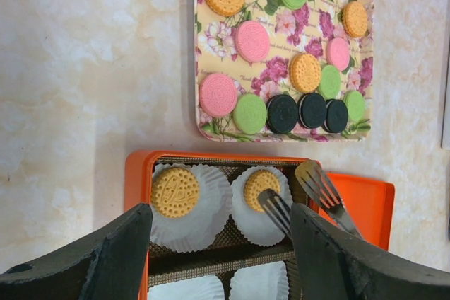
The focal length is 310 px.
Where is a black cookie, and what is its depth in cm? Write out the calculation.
Position in the image: (282, 107)
Edge pixels: (282, 94), (282, 133)
Apparent size = 133 - 94 = 39 px
Physical size: about 4.5 cm
Distance = focal length * physical size / apparent size = 310 * 4.5 / 39 = 35.8 cm
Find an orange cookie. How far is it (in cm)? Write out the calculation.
Position in the image: (305, 67)
Edge pixels: (305, 53), (305, 93)
Apparent size = 93 - 53 = 40 px
Physical size: about 4.8 cm
Distance = focal length * physical size / apparent size = 310 * 4.8 / 40 = 37.2 cm
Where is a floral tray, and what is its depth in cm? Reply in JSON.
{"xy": [301, 28], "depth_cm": 38.0}
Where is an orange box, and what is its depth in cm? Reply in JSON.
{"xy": [371, 210], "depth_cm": 50.2}
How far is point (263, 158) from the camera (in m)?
0.295
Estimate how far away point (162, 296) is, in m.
0.299
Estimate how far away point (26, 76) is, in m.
0.234
